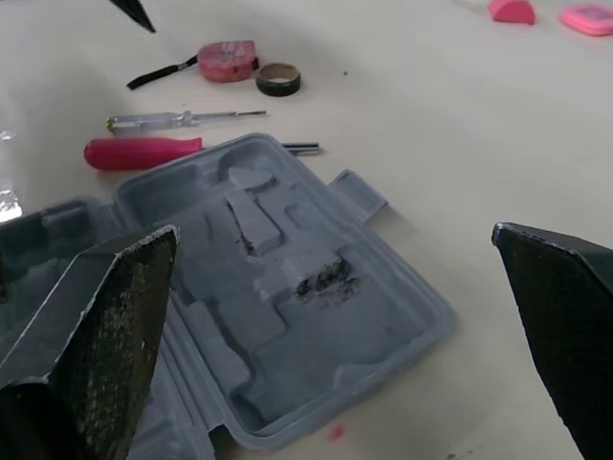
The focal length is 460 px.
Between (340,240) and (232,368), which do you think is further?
(340,240)

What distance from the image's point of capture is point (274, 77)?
42.5 centimetres

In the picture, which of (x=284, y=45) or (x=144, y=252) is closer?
(x=144, y=252)

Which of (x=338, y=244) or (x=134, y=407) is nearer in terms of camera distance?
(x=134, y=407)

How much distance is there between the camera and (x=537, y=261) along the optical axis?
87 millimetres

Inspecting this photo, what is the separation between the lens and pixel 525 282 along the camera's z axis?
0.09 m

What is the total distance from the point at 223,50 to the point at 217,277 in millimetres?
271

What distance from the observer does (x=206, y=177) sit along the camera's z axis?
317 mm

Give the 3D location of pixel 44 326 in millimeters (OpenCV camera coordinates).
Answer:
(-34, 13, 59)

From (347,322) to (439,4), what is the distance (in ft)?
1.55

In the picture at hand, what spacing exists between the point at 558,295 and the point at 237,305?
18.7cm

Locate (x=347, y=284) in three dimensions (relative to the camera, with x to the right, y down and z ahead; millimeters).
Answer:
(22, 30, 258)

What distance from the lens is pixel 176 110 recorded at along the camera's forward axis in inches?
15.73

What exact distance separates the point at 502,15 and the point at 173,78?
14.24 inches

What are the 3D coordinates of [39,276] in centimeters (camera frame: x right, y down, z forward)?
(-15.6, 2.7, 26.5)

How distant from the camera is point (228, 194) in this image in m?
0.30

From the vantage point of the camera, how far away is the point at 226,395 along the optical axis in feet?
0.68

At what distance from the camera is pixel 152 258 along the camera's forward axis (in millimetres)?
85

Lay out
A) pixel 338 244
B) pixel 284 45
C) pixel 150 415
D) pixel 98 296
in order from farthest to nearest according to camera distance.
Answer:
1. pixel 284 45
2. pixel 338 244
3. pixel 150 415
4. pixel 98 296

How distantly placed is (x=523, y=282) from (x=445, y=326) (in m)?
0.14

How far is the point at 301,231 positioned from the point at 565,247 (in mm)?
209

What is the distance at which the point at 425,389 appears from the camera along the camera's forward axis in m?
0.22

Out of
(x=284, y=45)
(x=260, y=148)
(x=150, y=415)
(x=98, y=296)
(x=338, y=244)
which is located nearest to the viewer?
(x=98, y=296)
